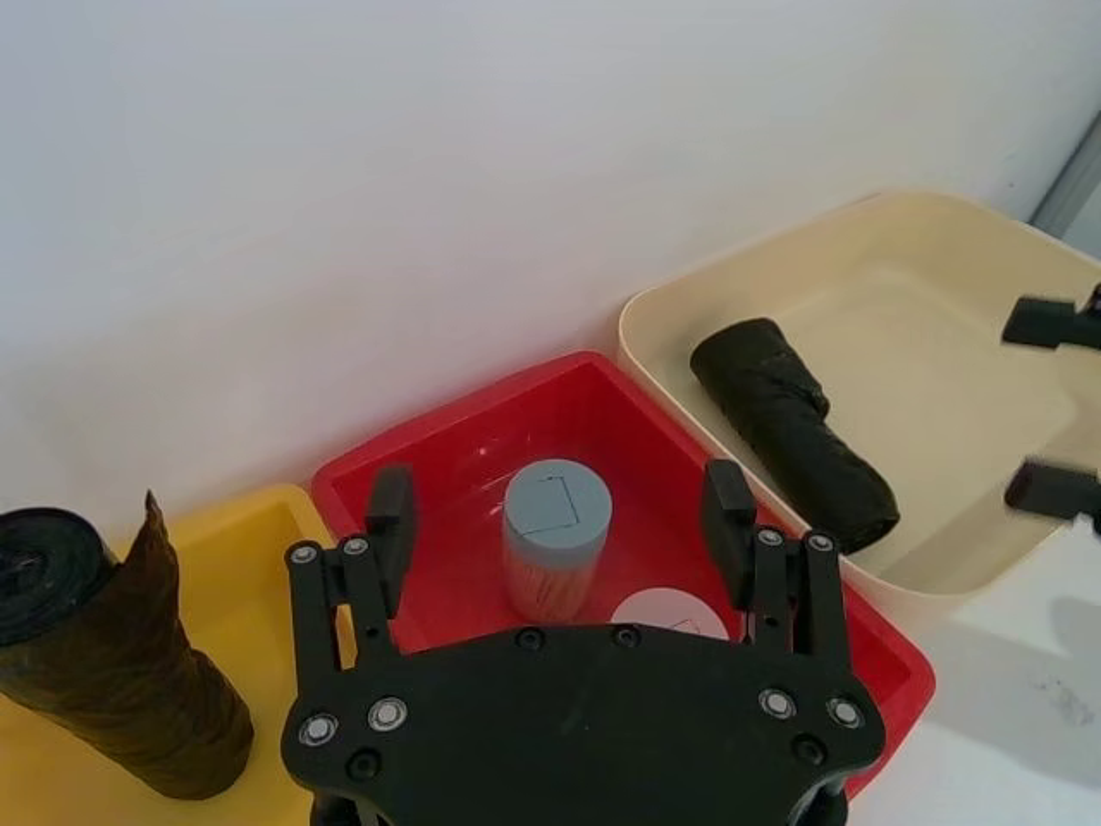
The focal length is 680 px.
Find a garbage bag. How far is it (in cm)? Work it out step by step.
Location: (795, 432)
Edge pixels: (722, 331), (875, 543)
Size in the image = sqrt((875 - 722)**2 + (543 - 331)**2) = 261 px
Real size ~ 16.9 cm
Distance = focal length * real size / size in the image = 680 * 16.9 / 261 = 44.0 cm
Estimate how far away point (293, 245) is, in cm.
27.9
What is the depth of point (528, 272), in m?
0.367
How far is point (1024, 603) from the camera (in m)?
0.384
